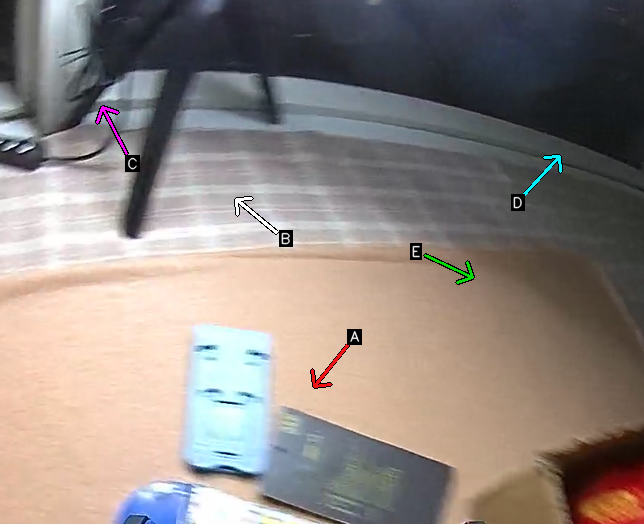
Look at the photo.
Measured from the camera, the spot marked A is 27.6 centimetres away.
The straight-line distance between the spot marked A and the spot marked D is 59.3 centimetres.
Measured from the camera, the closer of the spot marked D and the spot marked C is the spot marked C.
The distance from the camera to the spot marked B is 37.5 centimetres.
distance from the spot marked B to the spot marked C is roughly 15.4 centimetres
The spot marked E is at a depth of 39.5 centimetres.
